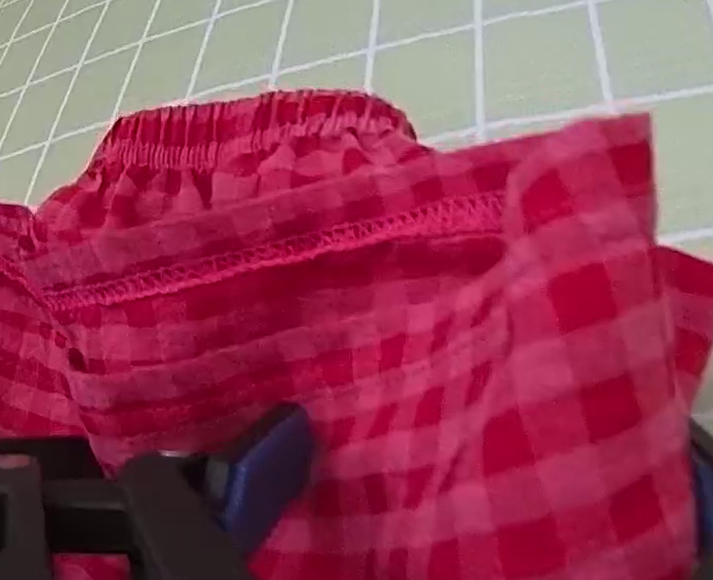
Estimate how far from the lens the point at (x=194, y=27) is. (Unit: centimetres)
Roughly 30.3 cm from the viewpoint.
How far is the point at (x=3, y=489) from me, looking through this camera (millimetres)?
Roughly 83 mm.
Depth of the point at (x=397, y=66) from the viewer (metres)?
Estimated at 0.241 m.
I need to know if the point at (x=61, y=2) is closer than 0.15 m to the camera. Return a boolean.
false
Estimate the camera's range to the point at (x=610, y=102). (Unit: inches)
7.9 in or so.
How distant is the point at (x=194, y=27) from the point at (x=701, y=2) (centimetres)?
Roughly 20.0 cm.
